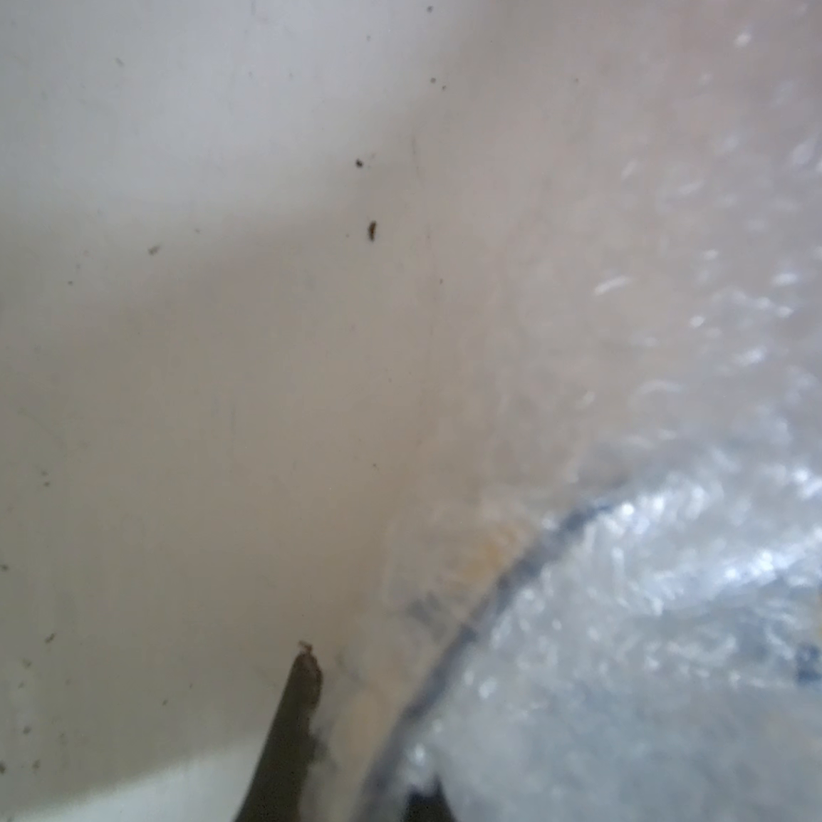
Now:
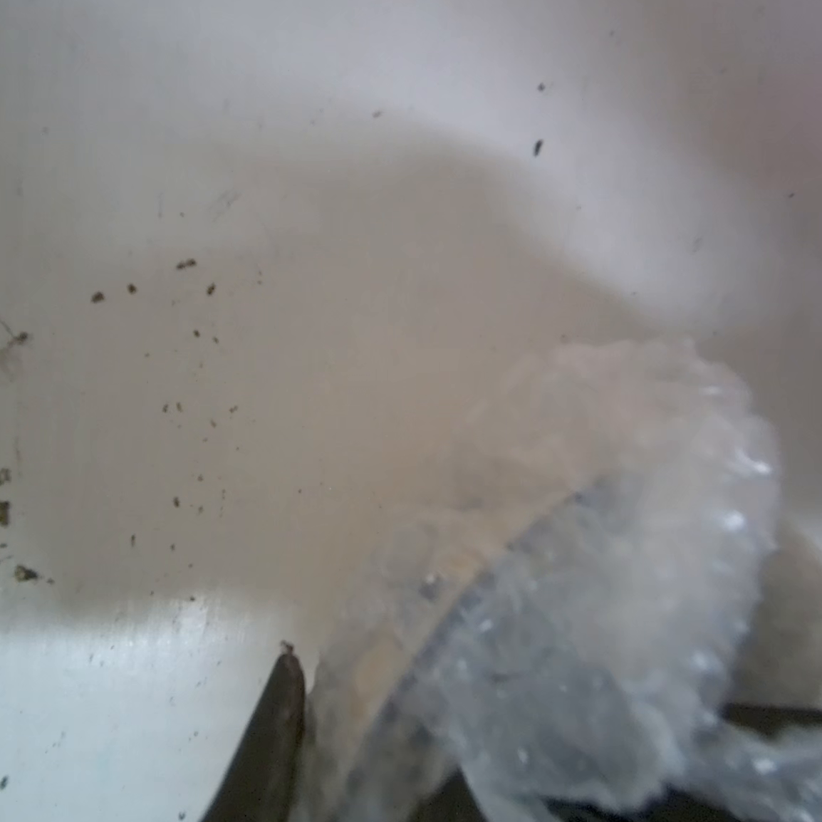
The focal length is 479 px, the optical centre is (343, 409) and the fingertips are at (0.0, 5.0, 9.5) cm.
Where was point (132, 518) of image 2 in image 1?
out of view
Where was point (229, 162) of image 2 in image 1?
out of view
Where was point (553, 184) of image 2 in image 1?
[403, 267]
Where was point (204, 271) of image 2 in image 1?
out of view
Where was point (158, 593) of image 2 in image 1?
out of view
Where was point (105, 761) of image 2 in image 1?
out of view
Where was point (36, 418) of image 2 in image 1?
out of view
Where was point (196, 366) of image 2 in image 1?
out of view
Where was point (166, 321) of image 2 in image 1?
out of view
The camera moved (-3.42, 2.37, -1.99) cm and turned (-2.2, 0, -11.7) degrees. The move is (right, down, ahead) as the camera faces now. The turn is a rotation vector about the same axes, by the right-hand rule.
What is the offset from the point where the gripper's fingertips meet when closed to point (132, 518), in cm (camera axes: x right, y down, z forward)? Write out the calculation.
Match in image 1: out of view, so can't triangulate
Depth by eye ≈ 10.5 cm
Right of the camera ≈ -4.6 cm
Down from the camera ≈ 2.2 cm
From the fingertips = (right, down, depth) - fingertips = (-4.6, 2.2, 10.5) - (0.0, 5.0, 9.5) = (-4.6, -2.8, 1.0) cm
Between the fingers? no
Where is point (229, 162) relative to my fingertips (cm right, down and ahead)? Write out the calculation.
Match in image 1: out of view, so can't triangulate
Depth by eye ≈ 9.6 cm
Right of the camera ≈ -2.3 cm
Down from the camera ≈ -4.6 cm
From the fingertips = (right, down, depth) - fingertips = (-2.3, -4.6, 9.6) - (0.0, 5.0, 9.5) = (-2.3, -9.6, 0.1) cm
Between the fingers? no
